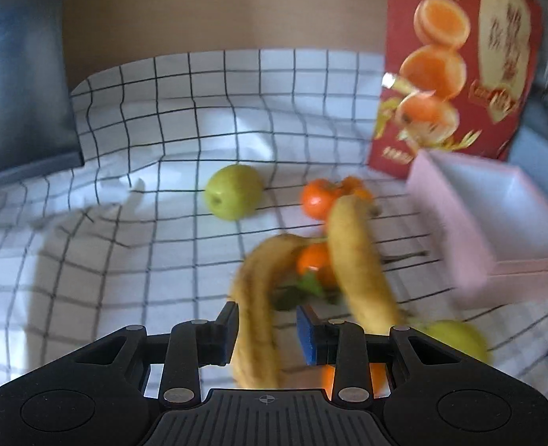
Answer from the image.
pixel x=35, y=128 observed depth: 8 in
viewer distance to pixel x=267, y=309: 8 in
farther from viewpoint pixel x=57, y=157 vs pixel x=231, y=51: pixel x=231, y=51
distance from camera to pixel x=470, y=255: 9 in
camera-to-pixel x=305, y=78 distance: 15 in
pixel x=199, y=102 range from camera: 14 in
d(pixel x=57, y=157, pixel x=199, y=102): 7 in
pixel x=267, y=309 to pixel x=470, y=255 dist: 8 in
